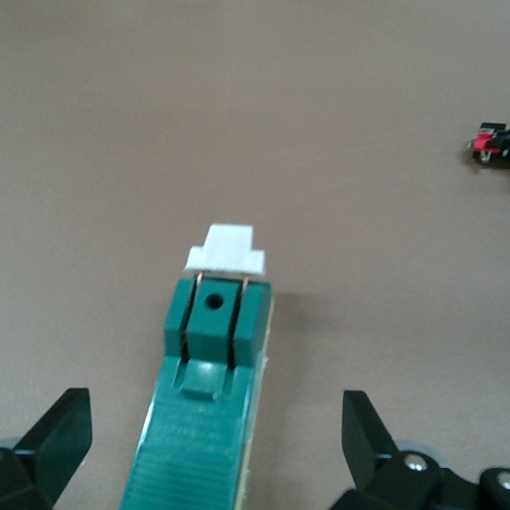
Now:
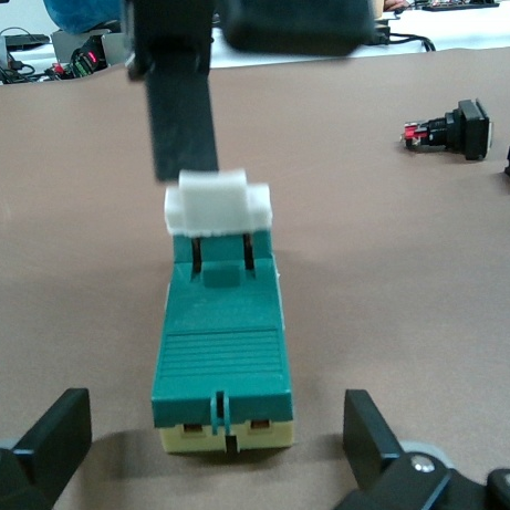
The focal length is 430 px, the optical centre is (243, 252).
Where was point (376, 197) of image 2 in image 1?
[409, 240]
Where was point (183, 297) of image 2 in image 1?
[162, 403]
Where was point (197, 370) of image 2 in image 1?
[156, 498]
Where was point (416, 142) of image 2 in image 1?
[484, 158]
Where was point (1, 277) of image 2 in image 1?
[35, 291]
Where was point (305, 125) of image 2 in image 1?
[369, 95]
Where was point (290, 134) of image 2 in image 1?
[346, 110]
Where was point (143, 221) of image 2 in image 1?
[165, 236]
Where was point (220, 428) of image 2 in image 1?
out of view
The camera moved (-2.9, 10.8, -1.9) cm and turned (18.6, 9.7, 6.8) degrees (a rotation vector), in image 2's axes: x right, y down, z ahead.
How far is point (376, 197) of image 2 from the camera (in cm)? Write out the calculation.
Same point in image 1: (409, 240)
Lens distortion: small
Corrected for the turn = (409, 240) rotated by (-18.6, -9.7, -6.8) degrees = (340, 365)
Shift in y = 365 - 197 = 168 px
Pixels from centre = 365 - 252 = 113 px
Depth = (focal length * move down - pixels from centre * move ahead) / shift = (430 * 10.8 - 113 * (-1.9)) / 168 = (4644 - (-214.7)) / 168 = 4858.7 / 168 = 28.9 cm
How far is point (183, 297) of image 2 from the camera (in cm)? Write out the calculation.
Same point in image 1: (162, 403)
Lens distortion: small
Corrected for the turn = (162, 403) rotated by (-18.6, -9.7, -6.8) degrees = (91, 618)
Shift in y = 618 - 297 = 321 px
Pixels from centre = 618 - 252 = 366 px
Depth = (focal length * move down - pixels from centre * move ahead) / shift = (430 * 10.8 - 366 * (-1.9)) / 321 = (4644 - (-695.4)) / 321 = 5339.4 / 321 = 16.6 cm
